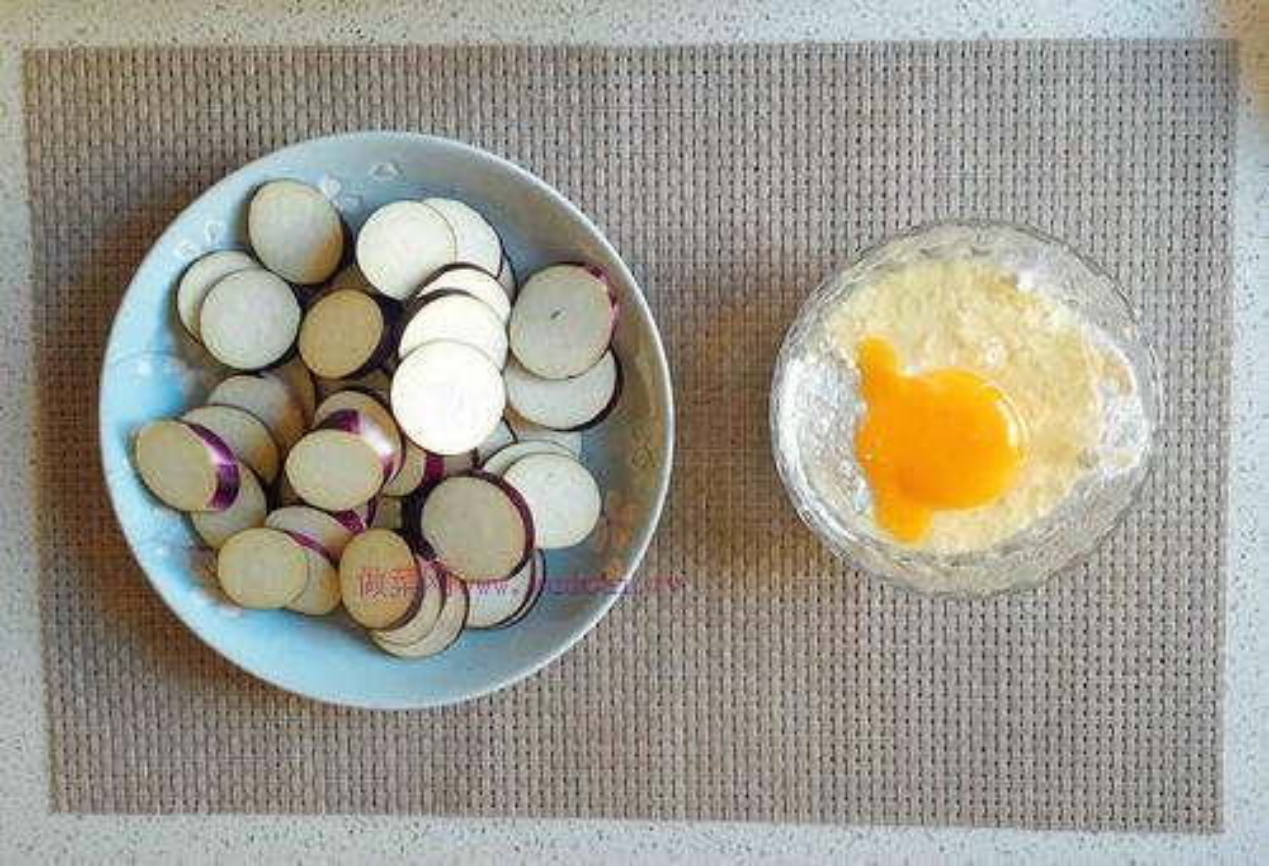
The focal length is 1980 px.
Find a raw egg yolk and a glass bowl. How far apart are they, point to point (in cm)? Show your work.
Raw egg yolk: pixel (932, 440), depth ≈ 69.0 cm
Glass bowl: pixel (838, 410), depth ≈ 70.4 cm
Offset across the image ≈ 3.3 cm
Depth offset = 70.4 − 69.0 = 1.4 cm
Total distance = √(offset across the image² + depth offset²) = √(3.3² + 1.4²) = 3.6 cm
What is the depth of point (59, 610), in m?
0.759
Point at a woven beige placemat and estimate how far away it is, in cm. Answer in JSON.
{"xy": [737, 552], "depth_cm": 74.4}
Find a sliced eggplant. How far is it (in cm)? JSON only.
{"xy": [567, 394], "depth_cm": 72.2}
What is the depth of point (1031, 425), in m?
0.695
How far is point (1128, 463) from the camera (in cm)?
70.2
